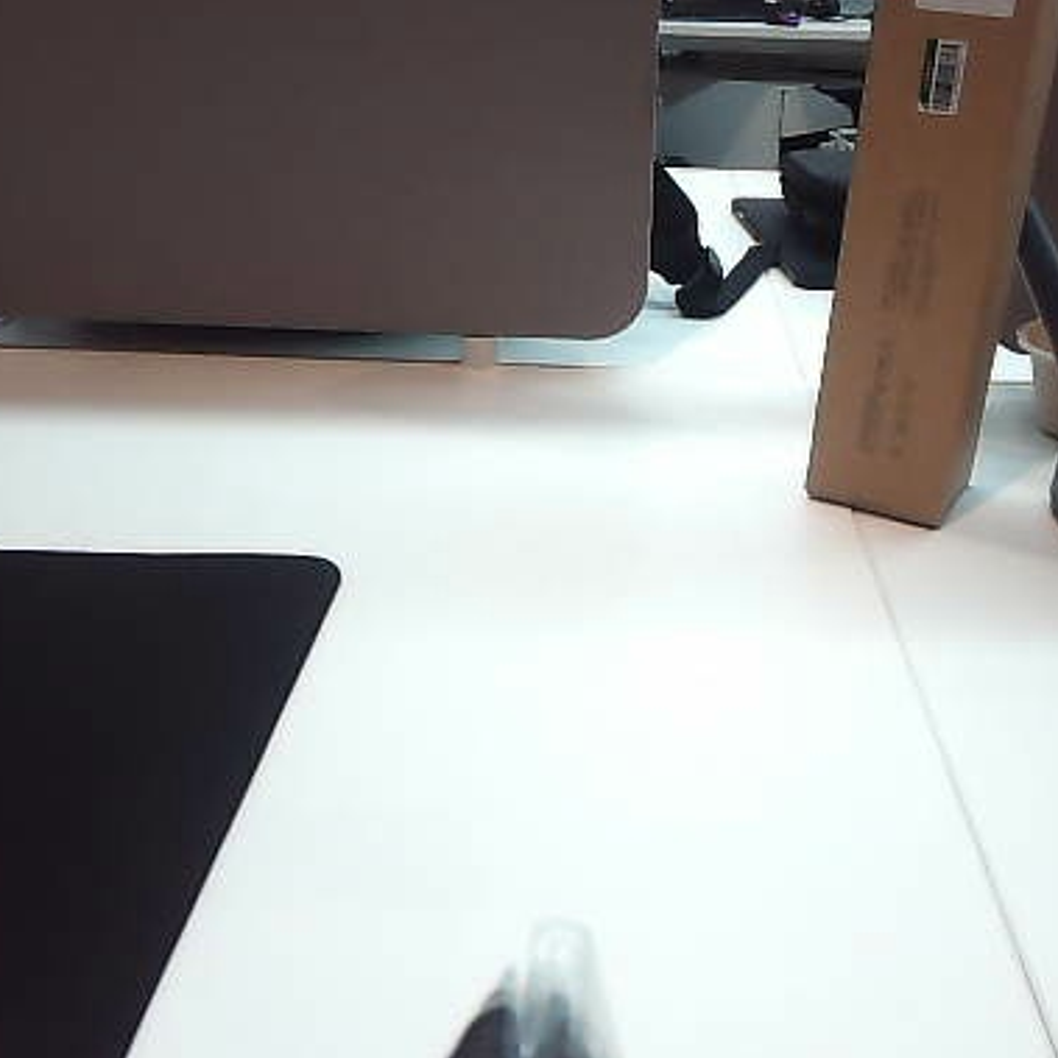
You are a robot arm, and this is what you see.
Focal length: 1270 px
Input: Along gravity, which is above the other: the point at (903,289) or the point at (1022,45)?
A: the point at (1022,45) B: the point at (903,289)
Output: A: the point at (1022,45)
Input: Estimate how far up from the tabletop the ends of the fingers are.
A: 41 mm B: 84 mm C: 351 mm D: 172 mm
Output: D: 172 mm
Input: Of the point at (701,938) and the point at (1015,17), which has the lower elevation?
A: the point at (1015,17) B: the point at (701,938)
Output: B: the point at (701,938)
